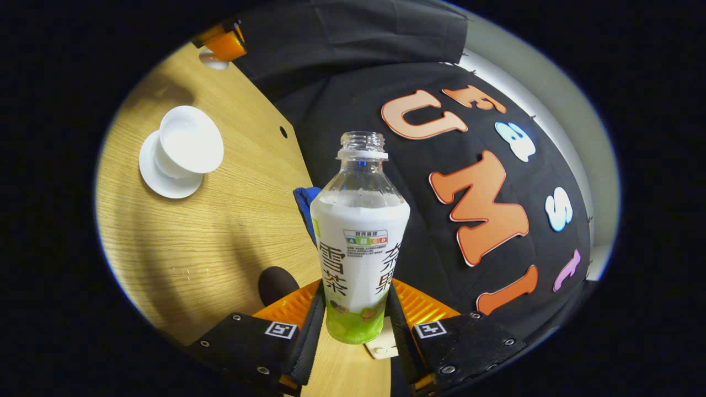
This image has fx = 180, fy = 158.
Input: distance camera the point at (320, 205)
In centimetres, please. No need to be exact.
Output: 8 centimetres.
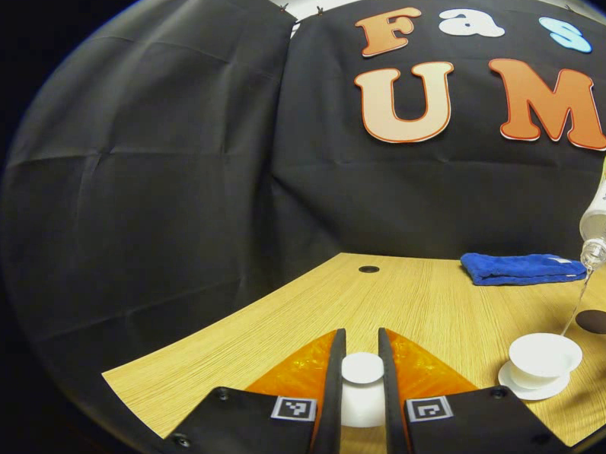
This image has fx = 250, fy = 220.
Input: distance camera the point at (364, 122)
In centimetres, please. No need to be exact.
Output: 71 centimetres.
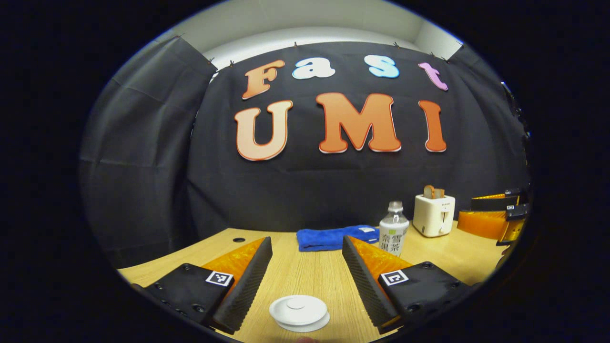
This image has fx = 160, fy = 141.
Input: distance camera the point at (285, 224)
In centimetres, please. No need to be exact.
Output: 67 centimetres.
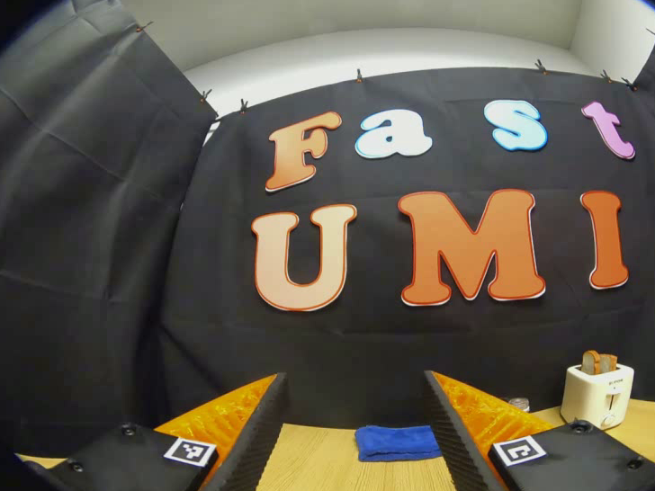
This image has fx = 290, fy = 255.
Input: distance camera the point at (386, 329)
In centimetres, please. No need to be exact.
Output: 66 centimetres.
